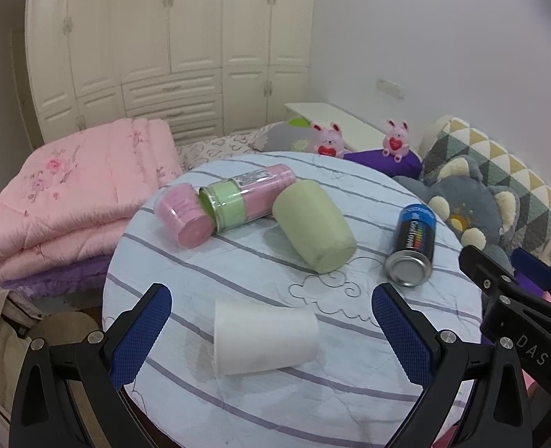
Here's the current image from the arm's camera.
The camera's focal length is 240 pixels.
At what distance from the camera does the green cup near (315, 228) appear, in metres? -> 0.274 metres.
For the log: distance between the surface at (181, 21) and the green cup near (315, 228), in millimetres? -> 1851 millimetres.
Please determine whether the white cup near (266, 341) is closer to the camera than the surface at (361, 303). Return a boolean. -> True
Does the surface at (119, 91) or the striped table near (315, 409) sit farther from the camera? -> The surface at (119, 91).
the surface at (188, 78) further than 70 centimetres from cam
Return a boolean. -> True
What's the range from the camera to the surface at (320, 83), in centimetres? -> 176.3 centimetres.
